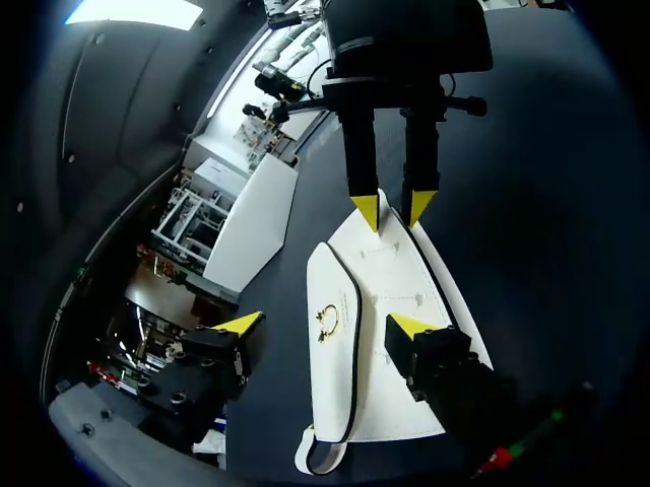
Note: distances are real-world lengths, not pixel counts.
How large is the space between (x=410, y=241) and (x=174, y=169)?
5.98 meters

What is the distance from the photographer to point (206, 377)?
0.176ft

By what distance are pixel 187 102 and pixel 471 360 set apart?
5724 mm

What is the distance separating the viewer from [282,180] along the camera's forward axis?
0.70 metres

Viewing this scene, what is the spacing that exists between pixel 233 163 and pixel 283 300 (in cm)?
548.9

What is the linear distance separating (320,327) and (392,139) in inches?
13.12

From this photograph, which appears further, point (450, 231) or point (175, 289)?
point (175, 289)

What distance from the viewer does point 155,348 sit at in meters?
3.01

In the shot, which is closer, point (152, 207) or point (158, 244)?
point (158, 244)

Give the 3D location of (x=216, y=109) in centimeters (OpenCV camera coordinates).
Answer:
(-281.0, -346.0, 430.5)

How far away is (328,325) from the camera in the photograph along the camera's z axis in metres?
0.17

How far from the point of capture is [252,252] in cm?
54.9

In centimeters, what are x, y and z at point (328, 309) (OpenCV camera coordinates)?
(0.3, 6.1, 18.5)

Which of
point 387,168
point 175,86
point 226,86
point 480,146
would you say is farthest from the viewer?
point 226,86

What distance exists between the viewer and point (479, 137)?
0.595 feet

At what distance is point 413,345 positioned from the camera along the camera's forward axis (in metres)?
0.07

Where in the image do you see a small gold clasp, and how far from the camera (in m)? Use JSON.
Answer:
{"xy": [327, 324], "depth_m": 0.177}

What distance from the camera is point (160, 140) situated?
3424 mm
